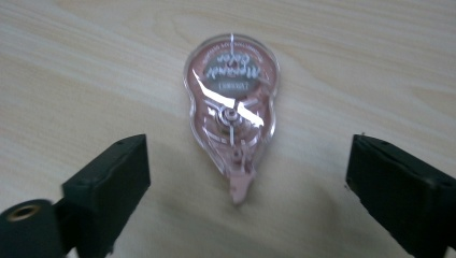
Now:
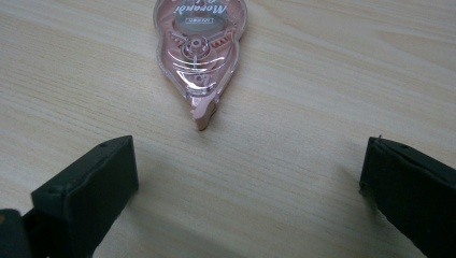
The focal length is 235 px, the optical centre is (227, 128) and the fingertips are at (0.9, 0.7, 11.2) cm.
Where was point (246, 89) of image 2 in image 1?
[282, 157]
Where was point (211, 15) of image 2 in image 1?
[244, 78]
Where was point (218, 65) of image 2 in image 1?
[254, 133]
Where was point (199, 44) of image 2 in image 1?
[235, 115]
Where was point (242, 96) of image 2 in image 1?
[278, 165]
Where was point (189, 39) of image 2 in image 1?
[224, 108]
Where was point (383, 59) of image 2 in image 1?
[418, 121]
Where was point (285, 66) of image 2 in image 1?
[319, 129]
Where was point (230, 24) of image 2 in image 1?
[263, 85]
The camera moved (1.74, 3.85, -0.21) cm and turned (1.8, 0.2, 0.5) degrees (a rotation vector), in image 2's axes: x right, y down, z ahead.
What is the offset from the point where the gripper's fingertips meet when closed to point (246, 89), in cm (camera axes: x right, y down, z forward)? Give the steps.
Same point in image 1: (282, 157)
Lens distortion: small
Without the rotation = (282, 157) rotated by (-1.8, -0.2, -0.5) degrees = (282, 164)
Parallax in y = 164 - 89 = 75 px
Pixels from centre = 164 - 128 = 36 px
Depth = (focal length × move down - pixels from centre × move ahead) / parallax = (235 × 3.85 - 36 × (-0.21)) / 75 = (904.75 - (-7.56)) / 75 = 912.31 / 75 = 12.2 cm
Right of the camera = (x - centre x) × depth / focal length = (246 - 227) × 12.2 / 235 = 1.0 cm
Down from the camera = (y - centre y) × depth / focal length = (89 - 128) × 12.2 / 235 = -2.0 cm
From the fingertips = (right, down, depth) - fingertips = (1.0, -2.0, 12.2) - (0.9, 0.7, 11.2) = (0.1, -2.7, 1.0) cm
Between the fingers? no
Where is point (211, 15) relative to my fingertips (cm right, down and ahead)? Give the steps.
Same point in image 1: (244, 78)
Lens distortion: small
Without the rotation = (244, 78) rotated by (-1.8, -0.2, -0.5) degrees = (243, 86)
Parallax in y = 86 - 15 = 71 px
Pixels from centre = 86 - 128 = -42 px
Depth = (focal length × move down - pixels from centre × move ahead) / parallax = (235 × 3.85 - (-42) × (-0.21)) / 71 = (904.75 - 8.82) / 71 = 895.93 / 71 = 12.6 cm
Right of the camera = (x - centre x) × depth / focal length = (211 - 227) × 12.6 / 235 = -0.9 cm
Down from the camera = (y - centre y) × depth / focal length = (15 - 128) × 12.6 / 235 = -6.1 cm
From the fingertips = (right, down, depth) - fingertips = (-0.9, -6.1, 12.6) - (0.9, 0.7, 11.2) = (-1.8, -6.8, 1.4) cm
Between the fingers? no
